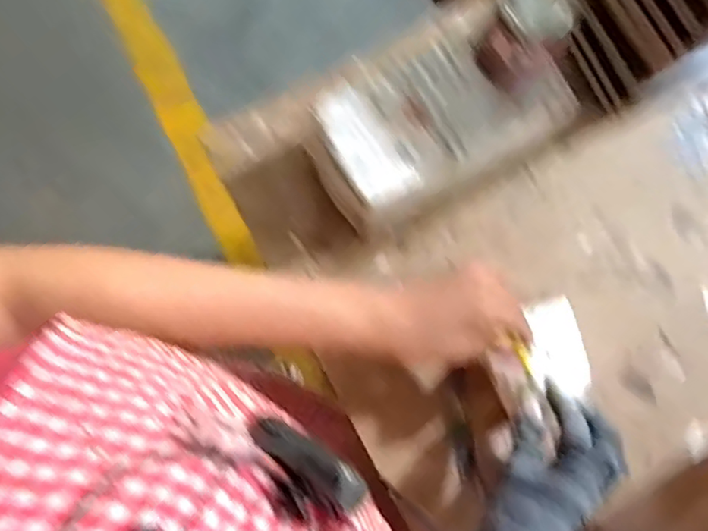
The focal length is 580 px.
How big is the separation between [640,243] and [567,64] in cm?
20.0

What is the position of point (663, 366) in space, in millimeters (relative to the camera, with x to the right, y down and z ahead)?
(305, 100, 567)

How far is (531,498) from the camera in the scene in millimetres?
423

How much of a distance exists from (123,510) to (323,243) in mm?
403

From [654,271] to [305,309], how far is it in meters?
0.404

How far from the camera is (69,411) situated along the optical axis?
21.3cm

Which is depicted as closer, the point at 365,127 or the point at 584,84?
the point at 365,127

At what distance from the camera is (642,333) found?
1.892 ft

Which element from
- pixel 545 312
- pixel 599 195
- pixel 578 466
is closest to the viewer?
pixel 578 466

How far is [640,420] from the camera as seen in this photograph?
0.540 m

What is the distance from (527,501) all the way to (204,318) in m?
0.269

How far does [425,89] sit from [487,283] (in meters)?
0.189

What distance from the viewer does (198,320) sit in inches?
14.50

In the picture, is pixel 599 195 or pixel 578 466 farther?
pixel 599 195

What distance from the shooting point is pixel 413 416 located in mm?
552

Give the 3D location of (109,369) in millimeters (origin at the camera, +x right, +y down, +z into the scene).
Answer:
(-101, 43, 238)

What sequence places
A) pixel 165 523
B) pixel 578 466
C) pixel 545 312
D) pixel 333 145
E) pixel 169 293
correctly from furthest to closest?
pixel 545 312 → pixel 333 145 → pixel 578 466 → pixel 169 293 → pixel 165 523

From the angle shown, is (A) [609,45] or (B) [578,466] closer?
(B) [578,466]

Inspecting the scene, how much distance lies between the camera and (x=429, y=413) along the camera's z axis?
21.66 inches

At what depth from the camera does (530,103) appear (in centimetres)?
51.5

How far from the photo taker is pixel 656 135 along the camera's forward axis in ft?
2.072

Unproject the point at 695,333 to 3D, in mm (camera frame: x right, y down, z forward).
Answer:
(344, 68, 580)

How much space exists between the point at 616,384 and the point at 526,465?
0.569 ft
